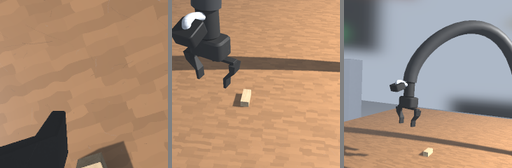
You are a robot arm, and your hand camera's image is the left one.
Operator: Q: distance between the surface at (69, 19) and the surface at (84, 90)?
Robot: About 55 mm.
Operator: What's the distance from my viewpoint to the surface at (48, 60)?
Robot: Around 271 mm.
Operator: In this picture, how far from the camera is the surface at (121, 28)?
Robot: 260 mm.
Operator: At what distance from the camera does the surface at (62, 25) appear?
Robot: Roughly 264 mm.
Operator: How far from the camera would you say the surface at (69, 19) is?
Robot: Close to 262 mm.
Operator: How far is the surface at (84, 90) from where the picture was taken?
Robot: The surface at (84, 90) sits about 275 mm away.
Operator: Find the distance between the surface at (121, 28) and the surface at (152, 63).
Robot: approx 36 mm
